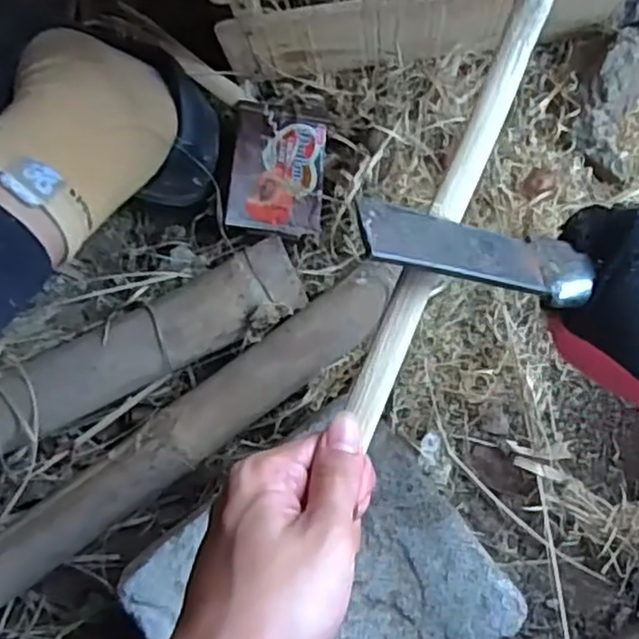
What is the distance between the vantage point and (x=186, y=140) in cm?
50.8

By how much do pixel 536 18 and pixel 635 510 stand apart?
13.90 inches

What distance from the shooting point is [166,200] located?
54.9 centimetres

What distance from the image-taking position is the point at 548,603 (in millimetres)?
518

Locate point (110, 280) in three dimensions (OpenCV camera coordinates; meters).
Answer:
(-0.160, -0.027, 0.588)

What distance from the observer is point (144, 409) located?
552 mm

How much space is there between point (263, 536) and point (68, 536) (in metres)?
0.31

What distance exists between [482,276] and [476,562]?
228 millimetres

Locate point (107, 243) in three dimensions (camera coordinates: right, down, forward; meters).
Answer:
(-0.162, -0.056, 0.590)

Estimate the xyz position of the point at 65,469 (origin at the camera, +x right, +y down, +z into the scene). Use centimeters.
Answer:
(-18.5, 11.5, 54.6)

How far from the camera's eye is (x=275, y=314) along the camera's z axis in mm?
515

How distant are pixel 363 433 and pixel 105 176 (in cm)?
26.6

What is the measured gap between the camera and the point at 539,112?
50.7 centimetres

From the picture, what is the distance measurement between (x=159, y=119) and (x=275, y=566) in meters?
0.35

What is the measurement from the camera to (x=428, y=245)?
295 millimetres

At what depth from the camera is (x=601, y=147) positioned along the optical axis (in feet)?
1.66

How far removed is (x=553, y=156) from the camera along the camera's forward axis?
51.1 cm

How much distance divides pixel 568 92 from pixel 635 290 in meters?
0.25
